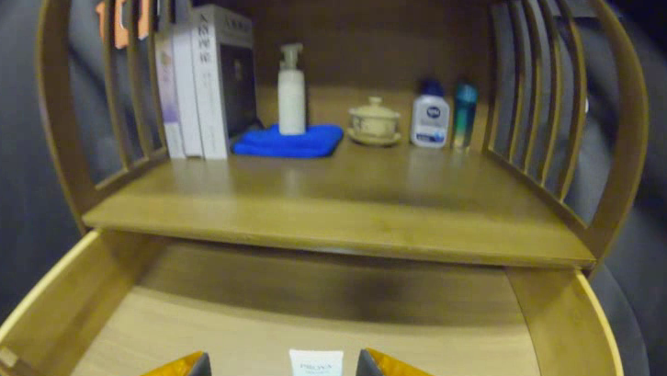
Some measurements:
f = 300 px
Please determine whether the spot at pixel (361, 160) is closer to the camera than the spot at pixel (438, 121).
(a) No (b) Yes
b
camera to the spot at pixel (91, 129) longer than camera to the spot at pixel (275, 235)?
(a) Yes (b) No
a
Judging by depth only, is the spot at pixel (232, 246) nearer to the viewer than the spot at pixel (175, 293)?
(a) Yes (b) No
b
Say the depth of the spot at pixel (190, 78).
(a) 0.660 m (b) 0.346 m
b
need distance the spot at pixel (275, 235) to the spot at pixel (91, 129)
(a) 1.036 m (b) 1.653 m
a
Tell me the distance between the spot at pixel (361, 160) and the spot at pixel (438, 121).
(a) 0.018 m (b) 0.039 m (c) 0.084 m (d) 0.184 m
d
